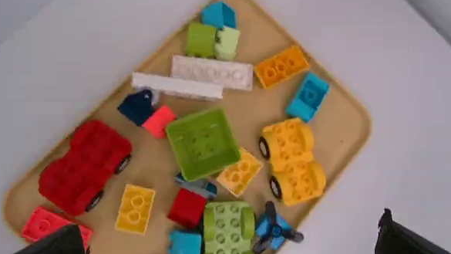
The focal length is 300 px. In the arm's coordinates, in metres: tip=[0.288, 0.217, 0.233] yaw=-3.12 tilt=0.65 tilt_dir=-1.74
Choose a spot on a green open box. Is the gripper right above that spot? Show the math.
Green open box: at (203, 143)
Where the gripper would land: (199, 201)
Gap right in the picture ≈ 0.004 m
Gap up in the picture ≈ 0.062 m
Picture right, in the arm's axes = (cos(yaw), sin(yaw)) = (cos(-3.12), sin(-3.12)) = (-1.000, -0.022)
Picture up, in the arm's axes = (-sin(yaw), cos(yaw)) = (0.022, -1.000)
Move = gap right × picture right + gap up × picture up = 0.004 × (-1.000, -0.022) + 0.062 × (0.022, -1.000) = (-0.003, -0.062) m
Target = tip + move = (0.288, 0.217) + (-0.003, -0.062) = (0.285, 0.155) m
Distance to move = √((-0.003)² + (-0.062)²) = 0.062 m
Lined up (within 0.02 m)? 0.062 ≥ 0.02, so no
